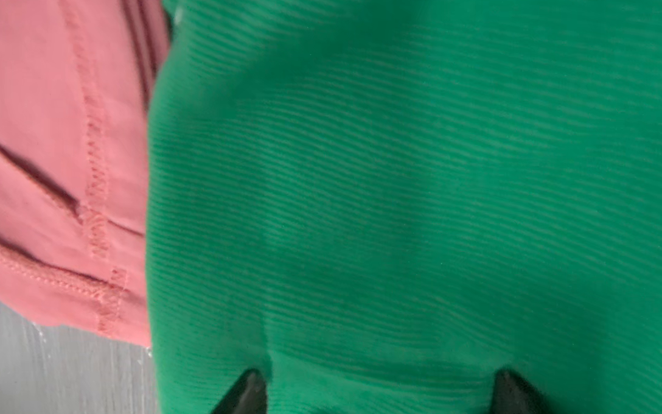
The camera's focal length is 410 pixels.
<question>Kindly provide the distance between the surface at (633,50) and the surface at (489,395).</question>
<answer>Roughly 0.068m in a straight line.</answer>
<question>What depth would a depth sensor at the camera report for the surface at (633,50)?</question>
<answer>The camera is 0.053m from the surface at (633,50).</answer>
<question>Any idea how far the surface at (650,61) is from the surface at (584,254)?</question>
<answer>About 0.032m apart.</answer>
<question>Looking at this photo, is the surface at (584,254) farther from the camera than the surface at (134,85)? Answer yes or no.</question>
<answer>No</answer>
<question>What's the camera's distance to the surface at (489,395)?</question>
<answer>Looks like 0.087m.</answer>
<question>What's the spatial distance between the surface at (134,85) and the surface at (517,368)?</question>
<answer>That's roughly 0.104m.</answer>
